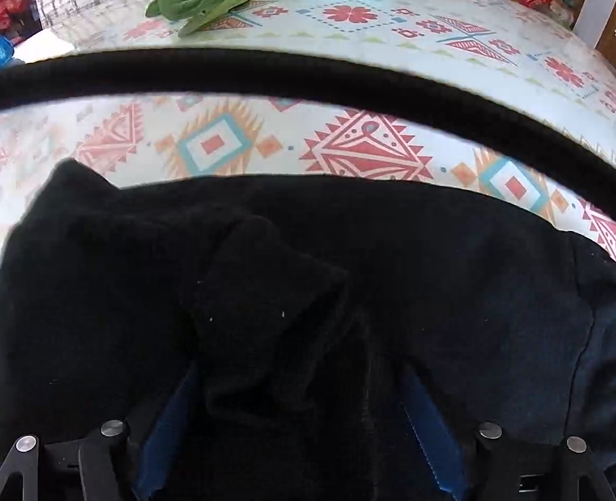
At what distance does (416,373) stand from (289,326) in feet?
0.14

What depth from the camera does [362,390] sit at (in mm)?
94

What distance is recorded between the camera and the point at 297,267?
100 mm

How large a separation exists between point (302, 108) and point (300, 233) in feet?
0.38

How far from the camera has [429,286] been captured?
0.363 feet

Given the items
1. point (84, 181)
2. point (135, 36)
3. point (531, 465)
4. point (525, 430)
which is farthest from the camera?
point (135, 36)

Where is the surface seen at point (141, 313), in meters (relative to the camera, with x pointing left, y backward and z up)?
(0.058, -0.103, -0.021)

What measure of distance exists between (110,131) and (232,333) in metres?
0.20

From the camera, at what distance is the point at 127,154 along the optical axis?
19.0cm

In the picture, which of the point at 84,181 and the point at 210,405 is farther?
the point at 84,181

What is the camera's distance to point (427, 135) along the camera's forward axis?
0.600 ft

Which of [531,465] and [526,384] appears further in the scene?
[526,384]

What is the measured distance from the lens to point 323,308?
97 mm

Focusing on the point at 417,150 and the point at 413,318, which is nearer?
the point at 413,318

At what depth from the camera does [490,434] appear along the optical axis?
64mm

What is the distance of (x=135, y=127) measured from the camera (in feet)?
0.66

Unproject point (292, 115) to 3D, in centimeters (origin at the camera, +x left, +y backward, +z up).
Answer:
(1.0, -19.4, 8.6)

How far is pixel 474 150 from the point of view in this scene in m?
0.18

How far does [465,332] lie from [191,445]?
102 millimetres

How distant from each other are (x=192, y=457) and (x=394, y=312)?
0.274 ft

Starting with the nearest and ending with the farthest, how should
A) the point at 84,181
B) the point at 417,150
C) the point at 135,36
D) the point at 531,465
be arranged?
the point at 531,465 → the point at 84,181 → the point at 417,150 → the point at 135,36

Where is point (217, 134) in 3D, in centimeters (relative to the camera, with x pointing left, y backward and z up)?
(5.6, -19.0, 7.3)

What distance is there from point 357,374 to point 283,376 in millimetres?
24
